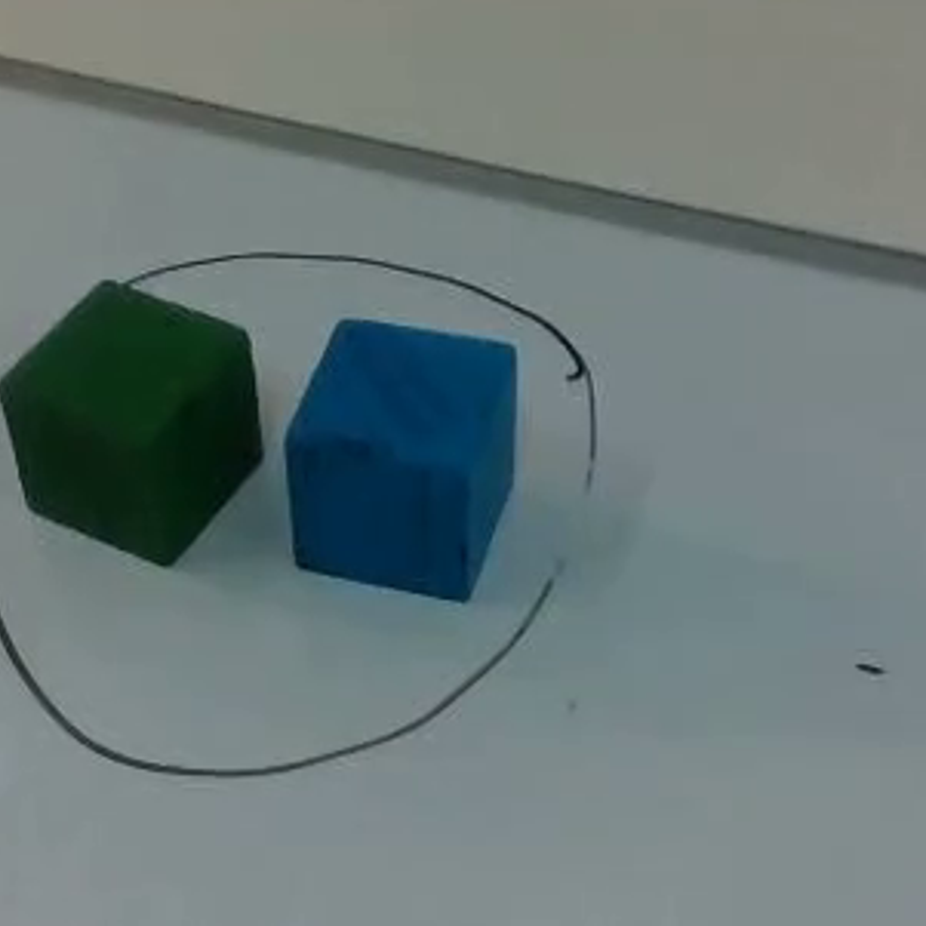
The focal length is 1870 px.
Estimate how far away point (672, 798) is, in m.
0.46
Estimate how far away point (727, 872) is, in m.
0.44
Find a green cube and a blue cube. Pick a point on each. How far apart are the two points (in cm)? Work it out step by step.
Green cube: pixel (133, 416), depth ≈ 48.4 cm
Blue cube: pixel (401, 456), depth ≈ 46.8 cm
Gap across the image ≈ 7.0 cm
Depth gap = 48.4 - 46.8 = 1.6 cm
Total distance = √(gap across the image² + depth gap²) = √(7.0² + 1.6²) = 7.2 cm
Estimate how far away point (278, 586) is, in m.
0.51
